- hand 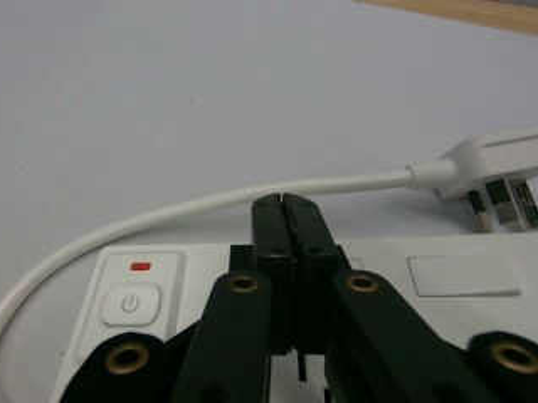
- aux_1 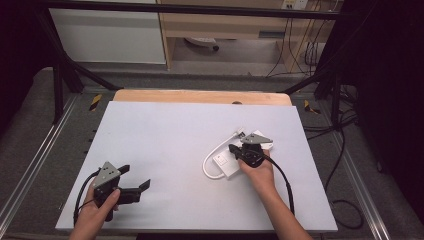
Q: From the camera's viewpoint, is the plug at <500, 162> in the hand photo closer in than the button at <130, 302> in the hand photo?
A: No
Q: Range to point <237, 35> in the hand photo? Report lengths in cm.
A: Its depth is about 27.9cm.
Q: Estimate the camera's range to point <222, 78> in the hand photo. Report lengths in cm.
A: 24.2cm.
